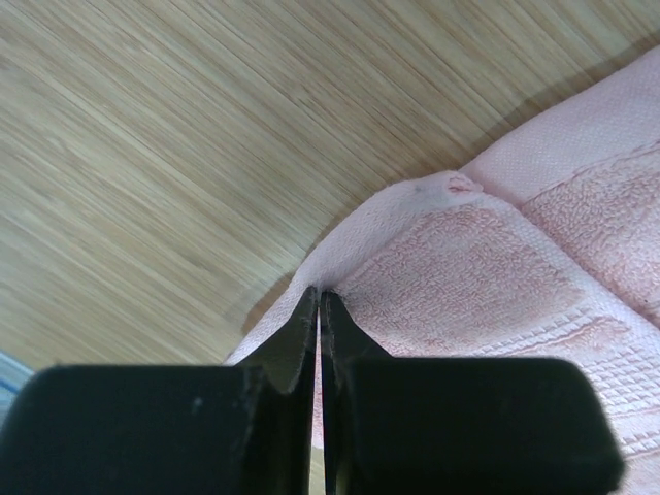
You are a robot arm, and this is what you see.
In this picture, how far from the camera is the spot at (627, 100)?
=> 3.4 inches.
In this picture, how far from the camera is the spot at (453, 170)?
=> 4.3 inches.
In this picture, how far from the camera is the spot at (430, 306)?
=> 5.5 inches.
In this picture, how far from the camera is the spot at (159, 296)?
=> 7.6 inches.
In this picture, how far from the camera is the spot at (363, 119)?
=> 4.2 inches.
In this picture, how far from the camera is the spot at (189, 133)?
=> 5.0 inches.
